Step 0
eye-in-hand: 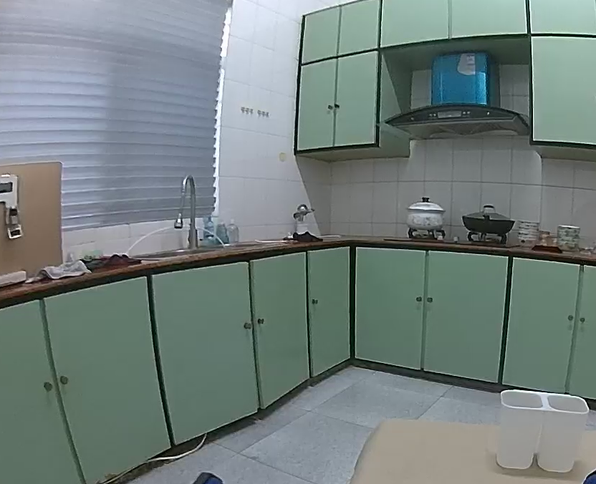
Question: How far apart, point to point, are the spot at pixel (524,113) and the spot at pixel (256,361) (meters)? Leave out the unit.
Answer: 2.15

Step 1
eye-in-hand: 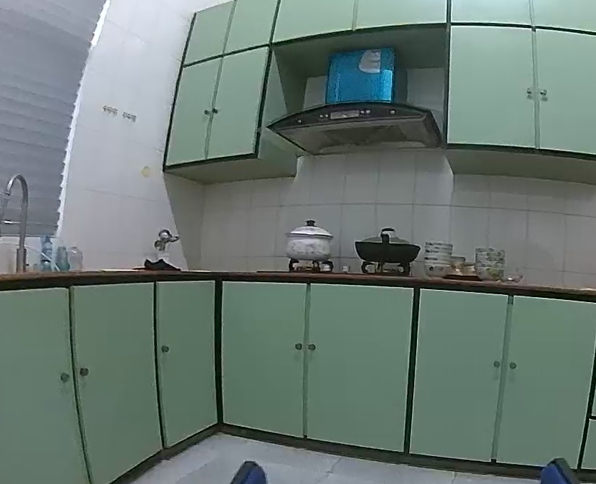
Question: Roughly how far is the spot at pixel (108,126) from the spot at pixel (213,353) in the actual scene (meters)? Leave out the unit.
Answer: 1.28

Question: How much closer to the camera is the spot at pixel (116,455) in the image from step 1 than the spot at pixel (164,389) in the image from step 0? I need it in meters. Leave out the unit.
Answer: 0.21

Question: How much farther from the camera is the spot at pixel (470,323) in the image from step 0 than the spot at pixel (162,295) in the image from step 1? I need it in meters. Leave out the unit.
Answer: 0.43

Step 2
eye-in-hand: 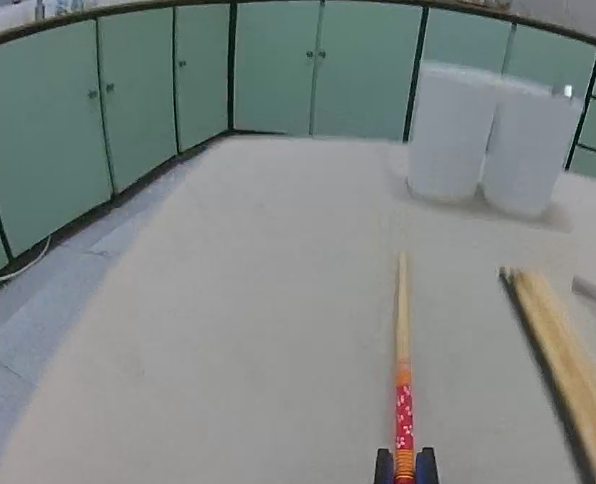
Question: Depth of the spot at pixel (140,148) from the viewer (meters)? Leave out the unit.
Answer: 1.71

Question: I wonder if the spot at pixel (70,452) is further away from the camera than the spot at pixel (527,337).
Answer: no

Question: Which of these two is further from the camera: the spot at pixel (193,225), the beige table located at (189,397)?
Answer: spot at pixel (193,225)

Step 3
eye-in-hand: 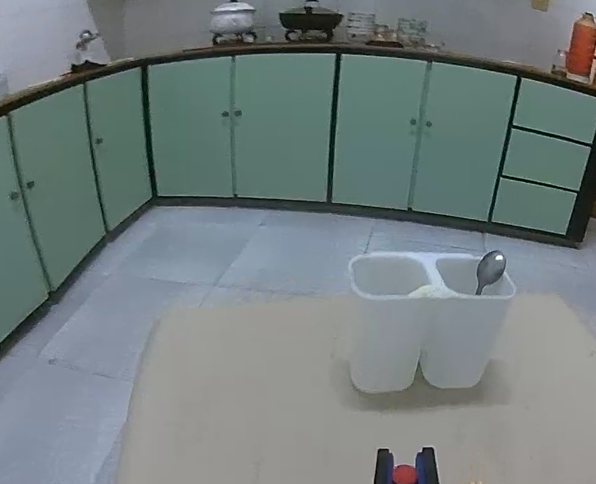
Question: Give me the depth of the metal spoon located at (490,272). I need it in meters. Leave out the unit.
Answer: 0.40

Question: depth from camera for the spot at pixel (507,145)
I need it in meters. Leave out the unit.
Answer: 1.68

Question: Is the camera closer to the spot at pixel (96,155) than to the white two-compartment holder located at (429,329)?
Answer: no

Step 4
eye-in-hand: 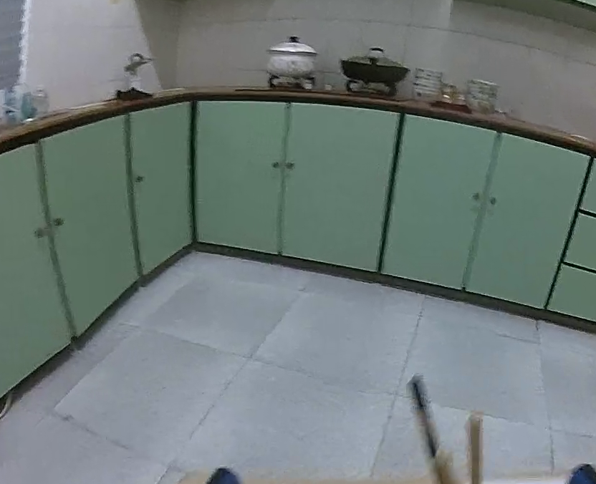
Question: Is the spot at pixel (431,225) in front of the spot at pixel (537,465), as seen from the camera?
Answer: no

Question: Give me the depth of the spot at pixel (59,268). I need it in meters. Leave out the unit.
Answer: 1.33

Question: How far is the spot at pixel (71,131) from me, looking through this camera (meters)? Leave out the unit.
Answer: 1.29

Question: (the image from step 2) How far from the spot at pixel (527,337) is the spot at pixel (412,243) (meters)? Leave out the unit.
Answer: 0.12

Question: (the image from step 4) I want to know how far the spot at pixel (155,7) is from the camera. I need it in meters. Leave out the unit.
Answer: 2.17

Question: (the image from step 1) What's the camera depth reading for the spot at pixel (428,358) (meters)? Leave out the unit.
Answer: 1.61

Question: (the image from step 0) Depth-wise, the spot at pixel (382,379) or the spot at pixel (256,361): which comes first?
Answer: spot at pixel (256,361)

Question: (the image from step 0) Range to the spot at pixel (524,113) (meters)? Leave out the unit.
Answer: 2.43

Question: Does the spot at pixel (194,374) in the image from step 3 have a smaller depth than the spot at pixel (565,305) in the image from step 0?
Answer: yes

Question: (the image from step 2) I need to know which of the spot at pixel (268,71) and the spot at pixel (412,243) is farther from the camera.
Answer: spot at pixel (268,71)

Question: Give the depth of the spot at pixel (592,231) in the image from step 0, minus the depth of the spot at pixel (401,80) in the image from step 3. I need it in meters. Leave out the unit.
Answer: 0.47

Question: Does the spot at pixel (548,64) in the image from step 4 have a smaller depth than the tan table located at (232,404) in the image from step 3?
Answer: no

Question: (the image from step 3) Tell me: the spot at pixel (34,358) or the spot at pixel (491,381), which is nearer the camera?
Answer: spot at pixel (491,381)

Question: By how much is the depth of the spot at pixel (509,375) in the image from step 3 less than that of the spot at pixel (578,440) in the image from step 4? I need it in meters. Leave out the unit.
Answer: 0.58

